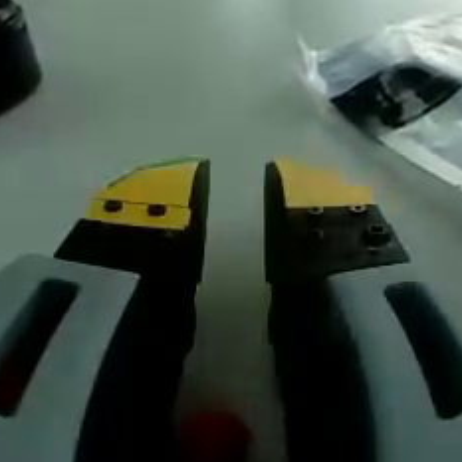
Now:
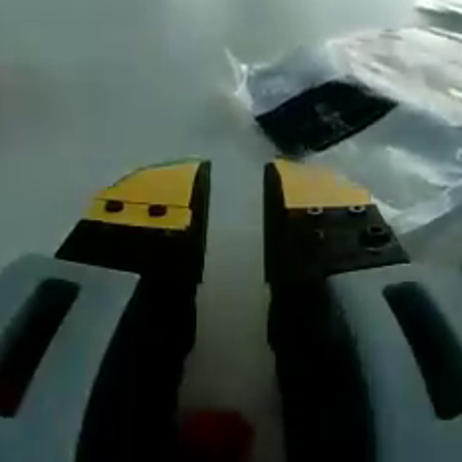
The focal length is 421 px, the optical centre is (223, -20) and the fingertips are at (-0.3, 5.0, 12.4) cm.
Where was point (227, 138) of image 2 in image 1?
[304, 121]
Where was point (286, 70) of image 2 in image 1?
[351, 56]
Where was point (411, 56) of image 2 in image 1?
out of view
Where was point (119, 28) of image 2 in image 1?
[178, 23]
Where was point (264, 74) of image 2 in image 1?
[331, 60]
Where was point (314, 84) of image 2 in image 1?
[381, 68]
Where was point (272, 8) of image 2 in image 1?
[328, 2]
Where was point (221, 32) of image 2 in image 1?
[281, 25]
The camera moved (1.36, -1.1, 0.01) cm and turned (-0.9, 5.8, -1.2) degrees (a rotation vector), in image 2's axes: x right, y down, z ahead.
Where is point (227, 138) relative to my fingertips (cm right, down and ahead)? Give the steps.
Same point in image 1: (304, 121)
Lens distortion: too large to triangulate
Estimated depth ≈ 18.2 cm
Right of the camera ≈ 0.2 cm
Down from the camera ≈ 7.2 cm
From the fingertips = (right, down, depth) - fingertips = (0.2, 7.2, 18.2) - (-0.3, 5.0, 12.4) = (0.5, 2.2, 5.8) cm
Would closing now pinch that exact spot? no
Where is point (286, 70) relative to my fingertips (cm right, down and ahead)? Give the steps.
Same point in image 1: (351, 56)
Lens distortion: too large to triangulate
Estimated depth ≈ 24.2 cm
Right of the camera = (x - centre x) · depth / focal length = (286 - 223) · 24.2 / 421 = 3.6 cm
Down from the camera = (y - centre y) · depth / focal length = (70 - (-20)) · 24.2 / 421 = 5.2 cm
From the fingertips = (right, down, depth) - fingertips = (3.6, 5.2, 24.2) - (-0.3, 5.0, 12.4) = (3.9, 0.2, 11.8) cm
Would closing now pinch that exact spot? no
